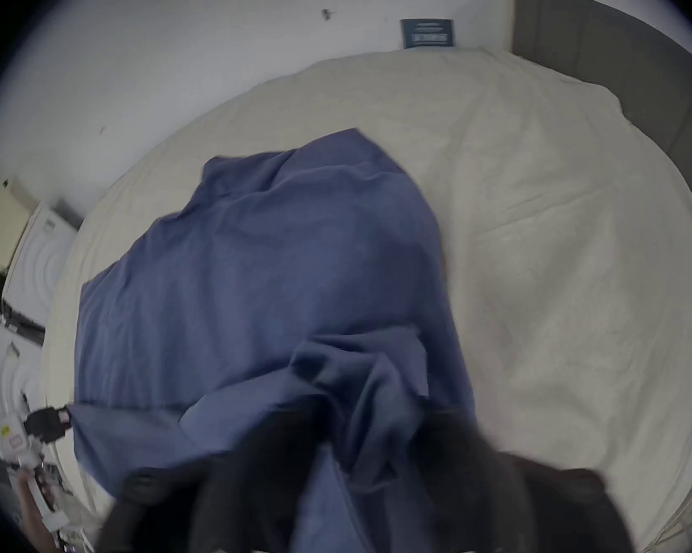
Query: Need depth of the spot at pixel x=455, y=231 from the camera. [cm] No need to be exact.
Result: 16 centimetres
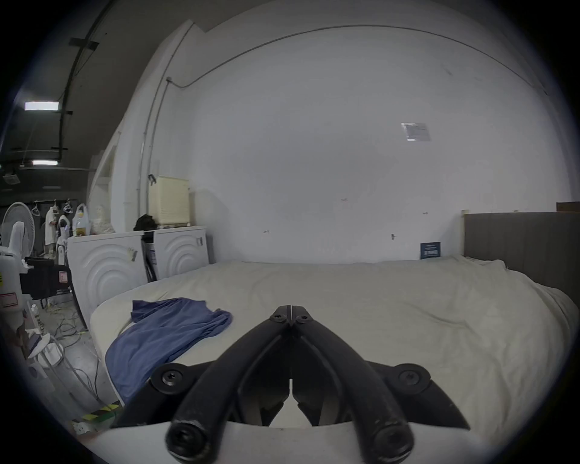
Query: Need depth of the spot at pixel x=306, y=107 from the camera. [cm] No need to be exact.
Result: 121 centimetres
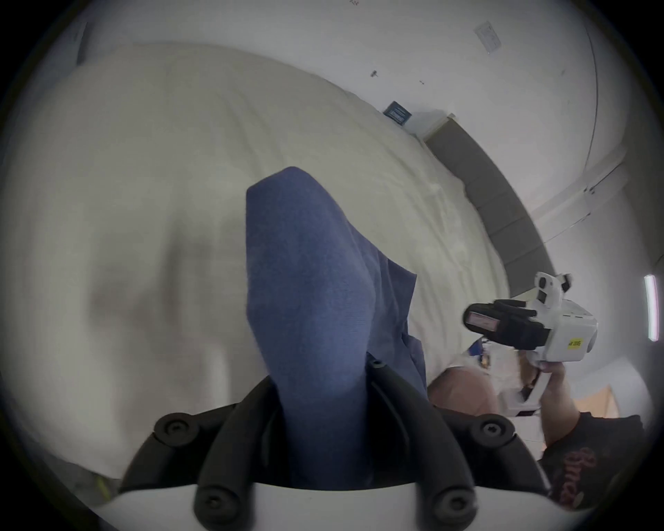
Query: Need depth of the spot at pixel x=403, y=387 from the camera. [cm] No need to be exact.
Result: 7 centimetres
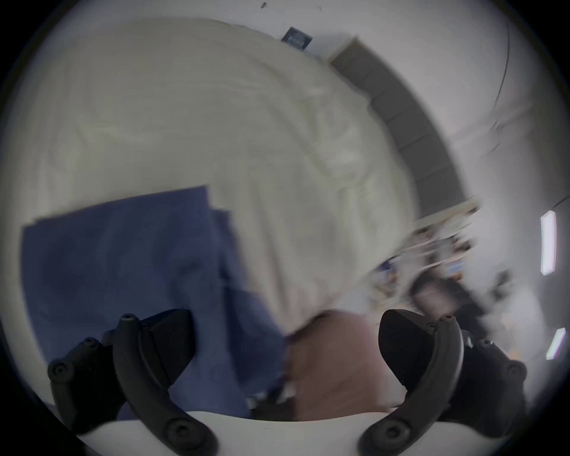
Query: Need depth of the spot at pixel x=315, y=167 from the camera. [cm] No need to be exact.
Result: 30 centimetres
